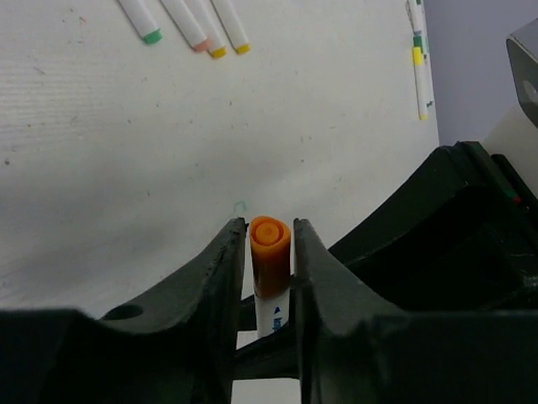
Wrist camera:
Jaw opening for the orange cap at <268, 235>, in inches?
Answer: 0.4 inches.
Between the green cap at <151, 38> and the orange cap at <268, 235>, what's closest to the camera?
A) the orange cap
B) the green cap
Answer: A)
